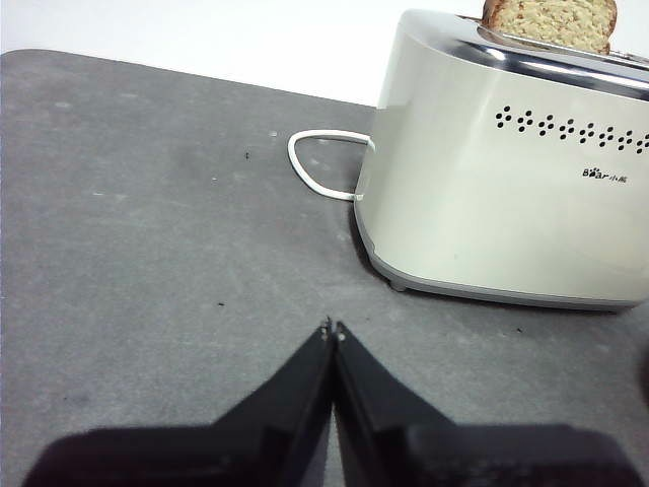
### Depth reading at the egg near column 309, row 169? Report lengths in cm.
Not visible

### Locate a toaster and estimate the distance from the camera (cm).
column 507, row 183, 29.4 centimeters

